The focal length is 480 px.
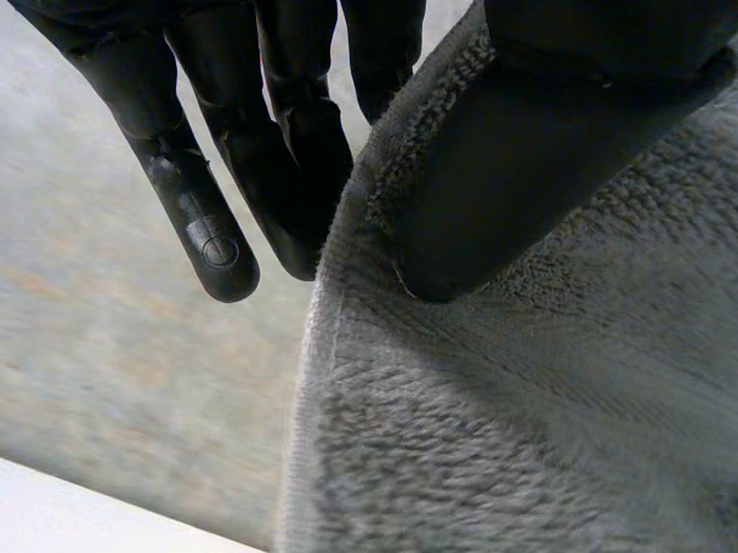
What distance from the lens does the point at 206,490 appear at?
0.69 meters

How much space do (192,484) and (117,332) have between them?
0.25 metres

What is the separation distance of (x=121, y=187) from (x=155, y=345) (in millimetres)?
220

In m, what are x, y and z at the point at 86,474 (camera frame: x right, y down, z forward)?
(-0.389, 0.274, 0.643)

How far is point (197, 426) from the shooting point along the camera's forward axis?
682 mm

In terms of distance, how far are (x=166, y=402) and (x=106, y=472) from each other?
0.410ft

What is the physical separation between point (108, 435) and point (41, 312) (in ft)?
0.62

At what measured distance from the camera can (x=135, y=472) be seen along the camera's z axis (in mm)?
662

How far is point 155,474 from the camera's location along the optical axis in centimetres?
67.0

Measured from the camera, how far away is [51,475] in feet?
2.07

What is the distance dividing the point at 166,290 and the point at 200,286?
4.6cm

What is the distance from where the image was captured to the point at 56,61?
0.60 meters

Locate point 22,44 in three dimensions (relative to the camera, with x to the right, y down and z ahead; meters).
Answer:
(-0.432, -0.290, 0.592)

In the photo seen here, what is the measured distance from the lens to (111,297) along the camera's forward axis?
2.098 feet

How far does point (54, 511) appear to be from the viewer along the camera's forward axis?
2.016 ft

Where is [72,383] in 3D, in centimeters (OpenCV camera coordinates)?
(-40.0, 14.5, 63.2)

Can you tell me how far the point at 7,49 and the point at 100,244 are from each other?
258mm

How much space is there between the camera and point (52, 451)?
2.066 feet
